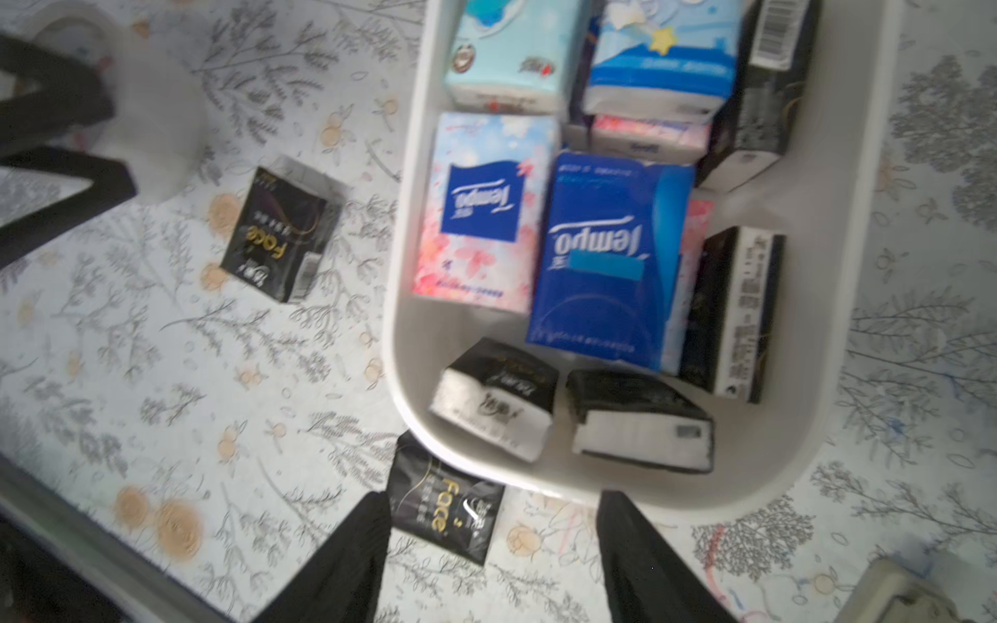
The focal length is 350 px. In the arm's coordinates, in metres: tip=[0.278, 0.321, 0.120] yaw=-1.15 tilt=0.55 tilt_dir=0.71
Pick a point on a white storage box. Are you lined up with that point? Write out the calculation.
White storage box: pixel (808, 200)
Going straight down, the gripper lands at: (513, 459)
Offset right in the image ≈ 0.109 m
Offset up in the image ≈ 0.092 m
Image right, in the arm's axes = (cos(yaw), sin(yaw)) = (cos(-1.15), sin(-1.15)) = (0.408, -0.913)
Image up, in the arm's axes = (-sin(yaw), cos(yaw)) = (0.913, 0.408)
Move = offset right × image right + offset up × image up = 0.109 × (0.408, -0.913) + 0.092 × (0.913, 0.408) = (0.128, -0.062) m
Target = tip + move = (0.278, 0.321) + (0.128, -0.062) = (0.406, 0.259) m
Distance to move = √(0.128² + (-0.062)²) = 0.142 m
Lined up (within 0.02 m)? 0.142 ≥ 0.02, so no
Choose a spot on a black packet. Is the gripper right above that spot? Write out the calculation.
Black packet: pixel (444, 504)
Going straight down, the gripper lands at: (513, 459)
Offset right in the image ≈ -0.040 m
Offset up in the image ≈ -0.038 m
Image right, in the arm's axes = (cos(yaw), sin(yaw)) = (cos(-1.15), sin(-1.15)) = (0.408, -0.913)
Image up, in the arm's axes = (-sin(yaw), cos(yaw)) = (0.913, 0.408)
Move = offset right × image right + offset up × image up = -0.040 × (0.408, -0.913) + (-0.038) × (0.913, 0.408) = (-0.051, 0.021) m
Target = tip + move = (0.278, 0.321) + (-0.051, 0.021) = (0.227, 0.342) m
Distance to move = √((-0.051)² + 0.021²) = 0.055 m
Lined up (within 0.02 m)? 0.055 ≥ 0.02, so no
